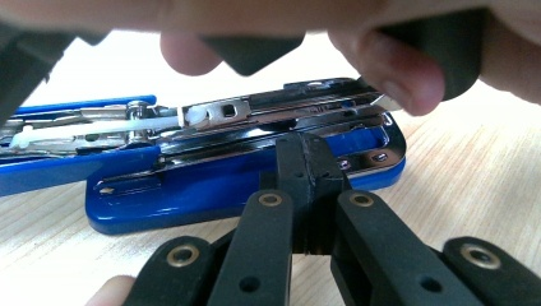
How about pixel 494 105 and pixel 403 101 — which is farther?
pixel 494 105

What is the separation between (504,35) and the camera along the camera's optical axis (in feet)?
0.218

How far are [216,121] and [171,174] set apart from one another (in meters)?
0.028

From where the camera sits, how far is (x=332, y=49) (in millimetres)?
181

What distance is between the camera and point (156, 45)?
166mm

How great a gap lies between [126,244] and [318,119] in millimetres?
85

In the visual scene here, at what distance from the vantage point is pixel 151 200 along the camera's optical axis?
0.100 metres

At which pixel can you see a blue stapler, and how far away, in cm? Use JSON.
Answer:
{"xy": [243, 185], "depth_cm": 10.6}

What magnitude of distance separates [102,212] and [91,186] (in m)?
0.011

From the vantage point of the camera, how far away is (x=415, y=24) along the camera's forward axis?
6.4cm

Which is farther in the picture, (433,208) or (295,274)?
(433,208)

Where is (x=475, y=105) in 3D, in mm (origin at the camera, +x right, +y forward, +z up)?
(122, 164, 29)

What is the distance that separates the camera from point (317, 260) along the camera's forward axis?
10.4 cm

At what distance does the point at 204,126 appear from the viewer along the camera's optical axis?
96 mm

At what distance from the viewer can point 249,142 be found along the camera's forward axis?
103 mm

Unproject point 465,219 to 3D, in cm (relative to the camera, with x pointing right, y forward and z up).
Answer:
(8.6, 12.1, -2.9)

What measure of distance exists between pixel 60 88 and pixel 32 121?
0.209ft
